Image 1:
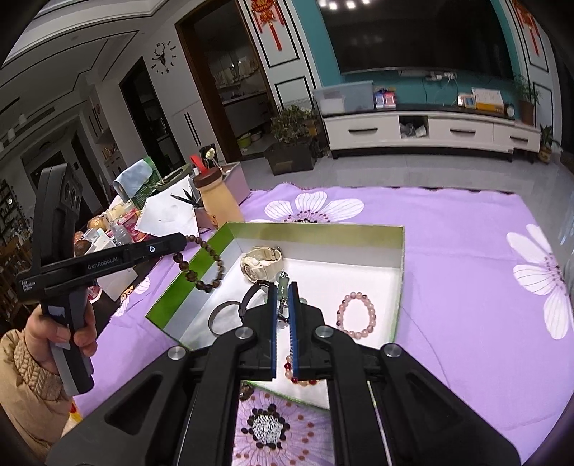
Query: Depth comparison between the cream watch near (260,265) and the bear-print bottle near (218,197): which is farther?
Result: bear-print bottle
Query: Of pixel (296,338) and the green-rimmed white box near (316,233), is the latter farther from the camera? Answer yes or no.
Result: yes
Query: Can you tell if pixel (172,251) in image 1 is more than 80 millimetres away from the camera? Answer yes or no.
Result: yes
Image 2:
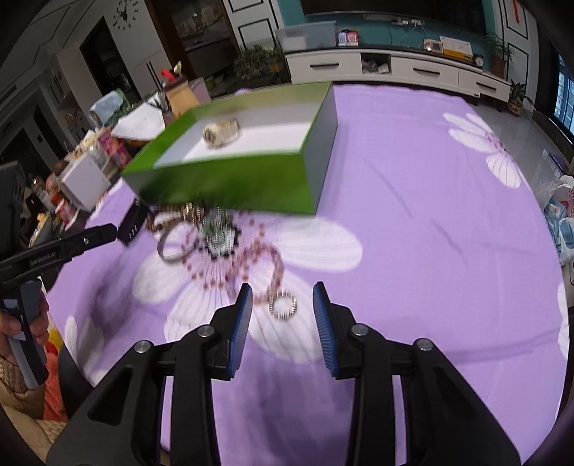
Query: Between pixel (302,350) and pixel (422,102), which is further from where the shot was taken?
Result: pixel (422,102)
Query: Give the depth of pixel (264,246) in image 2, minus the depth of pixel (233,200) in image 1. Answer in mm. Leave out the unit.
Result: -251
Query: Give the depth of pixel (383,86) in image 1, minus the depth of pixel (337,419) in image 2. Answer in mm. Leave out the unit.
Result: 1340
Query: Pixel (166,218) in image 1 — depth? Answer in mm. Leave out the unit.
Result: 488
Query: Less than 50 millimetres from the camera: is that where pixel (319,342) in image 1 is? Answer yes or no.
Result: no
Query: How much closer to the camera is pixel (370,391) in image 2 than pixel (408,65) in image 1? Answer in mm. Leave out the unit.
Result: 1128
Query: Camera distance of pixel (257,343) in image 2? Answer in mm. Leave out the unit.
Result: 153
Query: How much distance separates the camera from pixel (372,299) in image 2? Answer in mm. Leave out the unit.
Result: 153
